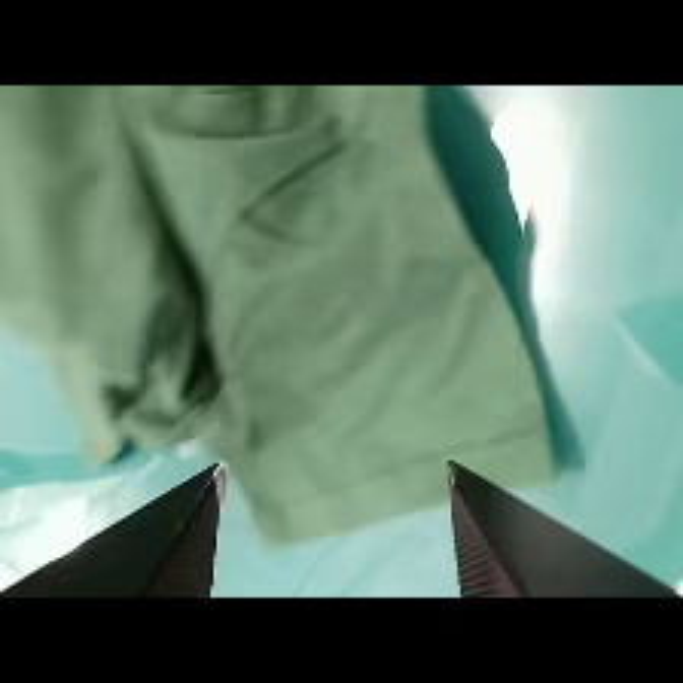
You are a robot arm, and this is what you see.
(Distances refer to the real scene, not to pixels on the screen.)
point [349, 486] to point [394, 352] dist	7.5 centimetres
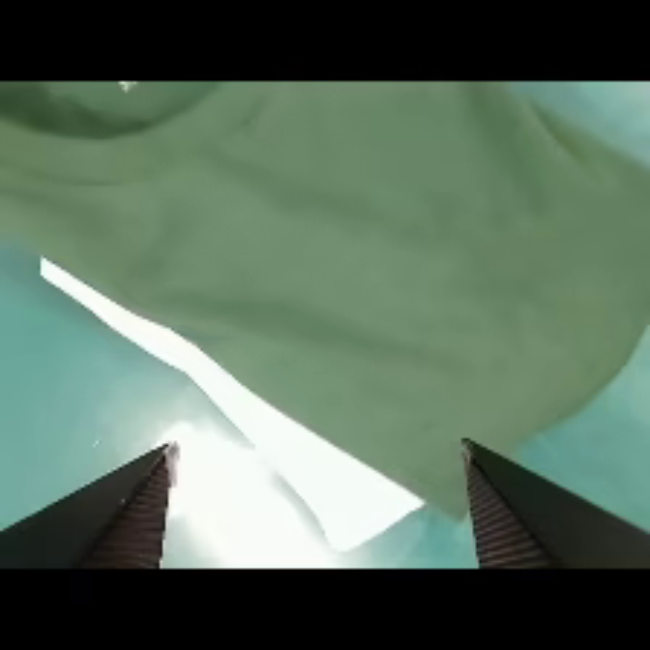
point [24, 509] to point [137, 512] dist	29.8 centimetres
